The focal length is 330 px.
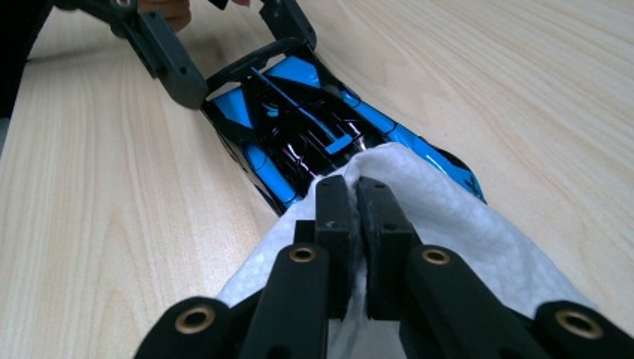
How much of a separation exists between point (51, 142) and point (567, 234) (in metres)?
0.284

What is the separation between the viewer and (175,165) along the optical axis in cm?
17.9

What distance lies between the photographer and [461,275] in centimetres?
6.0

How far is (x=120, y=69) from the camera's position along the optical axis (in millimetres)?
252

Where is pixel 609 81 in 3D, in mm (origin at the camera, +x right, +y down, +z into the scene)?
(154, -51, 170)

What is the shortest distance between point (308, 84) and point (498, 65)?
11.7 cm

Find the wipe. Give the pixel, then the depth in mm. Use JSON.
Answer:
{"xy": [449, 225], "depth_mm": 98}

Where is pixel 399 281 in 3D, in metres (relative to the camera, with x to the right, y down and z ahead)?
(0.018, 0.023, 0.072)

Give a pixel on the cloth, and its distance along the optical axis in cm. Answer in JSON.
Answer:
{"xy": [420, 195], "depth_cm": 9.9}

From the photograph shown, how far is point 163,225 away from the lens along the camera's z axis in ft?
0.510

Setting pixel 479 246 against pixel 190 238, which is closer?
pixel 479 246

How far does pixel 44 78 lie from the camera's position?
0.261m

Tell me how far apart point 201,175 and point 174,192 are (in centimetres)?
1.6

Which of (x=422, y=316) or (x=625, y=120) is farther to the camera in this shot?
(x=625, y=120)

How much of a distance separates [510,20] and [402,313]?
9.00 inches

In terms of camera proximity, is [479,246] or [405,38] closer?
[479,246]

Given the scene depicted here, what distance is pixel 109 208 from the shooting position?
6.56 inches

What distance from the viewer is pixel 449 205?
9.7 cm

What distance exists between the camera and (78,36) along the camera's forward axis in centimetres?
30.0
